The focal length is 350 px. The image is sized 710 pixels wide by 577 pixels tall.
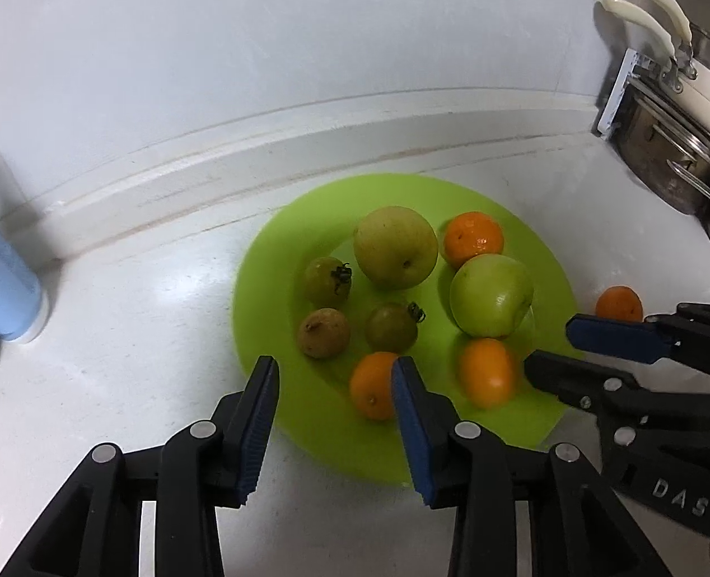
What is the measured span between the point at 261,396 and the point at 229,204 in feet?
0.690

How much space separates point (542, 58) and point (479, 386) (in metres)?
0.377

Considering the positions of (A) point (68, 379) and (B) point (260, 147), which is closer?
(A) point (68, 379)

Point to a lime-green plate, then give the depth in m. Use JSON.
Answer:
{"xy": [278, 257], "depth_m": 0.211}

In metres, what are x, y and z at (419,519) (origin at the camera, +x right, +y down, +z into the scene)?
(0.034, 0.116, 0.143)

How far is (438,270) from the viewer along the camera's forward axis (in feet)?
0.744

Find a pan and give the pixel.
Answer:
(703, 122)

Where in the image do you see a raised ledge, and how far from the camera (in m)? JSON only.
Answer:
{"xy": [283, 145], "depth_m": 0.253}

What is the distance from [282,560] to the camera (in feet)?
0.417

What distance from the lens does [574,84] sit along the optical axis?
0.343 m

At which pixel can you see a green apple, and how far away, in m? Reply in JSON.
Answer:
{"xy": [491, 294], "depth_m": 0.169}

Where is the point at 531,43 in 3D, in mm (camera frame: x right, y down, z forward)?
(199, -264, 270)

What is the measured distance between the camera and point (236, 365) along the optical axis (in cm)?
18.7

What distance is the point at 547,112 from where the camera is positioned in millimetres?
347

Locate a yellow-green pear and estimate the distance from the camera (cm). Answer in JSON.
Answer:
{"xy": [395, 247], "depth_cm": 18.7}

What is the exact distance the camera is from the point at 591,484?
55mm

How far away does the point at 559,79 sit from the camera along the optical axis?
1.072ft

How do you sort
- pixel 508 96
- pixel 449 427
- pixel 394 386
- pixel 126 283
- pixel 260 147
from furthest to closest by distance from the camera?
pixel 508 96 → pixel 260 147 → pixel 126 283 → pixel 394 386 → pixel 449 427

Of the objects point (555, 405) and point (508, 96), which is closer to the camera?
point (555, 405)

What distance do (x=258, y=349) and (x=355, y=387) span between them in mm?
54

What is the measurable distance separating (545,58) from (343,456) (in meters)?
0.442

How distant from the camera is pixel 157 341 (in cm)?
19.0
